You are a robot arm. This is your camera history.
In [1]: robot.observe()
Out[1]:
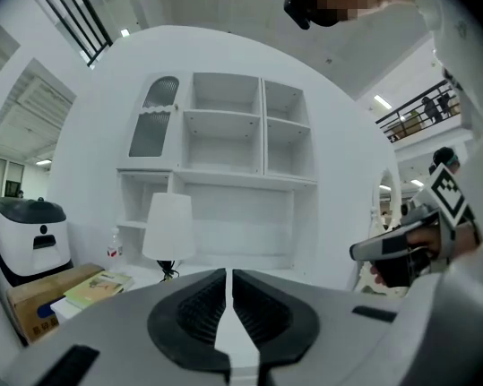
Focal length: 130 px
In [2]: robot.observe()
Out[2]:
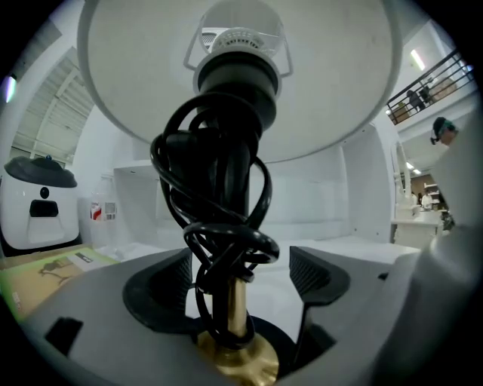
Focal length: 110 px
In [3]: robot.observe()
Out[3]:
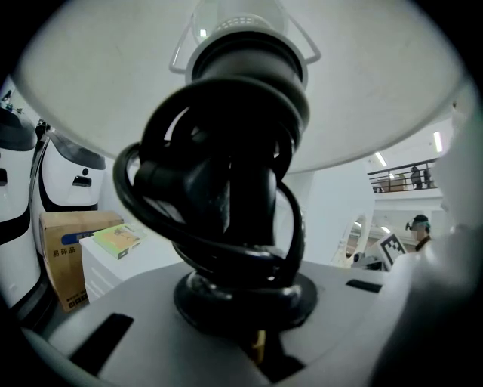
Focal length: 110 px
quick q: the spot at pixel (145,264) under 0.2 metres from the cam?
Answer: Nope.
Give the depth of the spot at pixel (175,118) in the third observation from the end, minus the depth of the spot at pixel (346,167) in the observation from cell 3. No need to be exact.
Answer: -0.55 metres.
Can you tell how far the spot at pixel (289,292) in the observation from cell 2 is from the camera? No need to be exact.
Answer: 0.16 metres.
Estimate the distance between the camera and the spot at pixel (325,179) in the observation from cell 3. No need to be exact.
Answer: 1.04 metres.
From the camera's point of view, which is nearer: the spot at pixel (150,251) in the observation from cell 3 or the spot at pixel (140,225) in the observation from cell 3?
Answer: The spot at pixel (150,251) in the observation from cell 3.
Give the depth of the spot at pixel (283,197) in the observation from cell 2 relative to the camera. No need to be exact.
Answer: 0.48 metres.
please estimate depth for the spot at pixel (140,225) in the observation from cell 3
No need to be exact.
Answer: 0.55 metres.
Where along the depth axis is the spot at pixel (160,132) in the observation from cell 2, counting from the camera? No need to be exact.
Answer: 0.41 metres.
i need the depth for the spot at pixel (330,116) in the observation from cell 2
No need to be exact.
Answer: 0.34 metres.
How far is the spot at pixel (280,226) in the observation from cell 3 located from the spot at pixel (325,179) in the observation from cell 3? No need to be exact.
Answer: 0.70 metres.
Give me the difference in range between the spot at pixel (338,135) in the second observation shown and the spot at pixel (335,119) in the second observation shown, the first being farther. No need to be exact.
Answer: 0.10 metres.
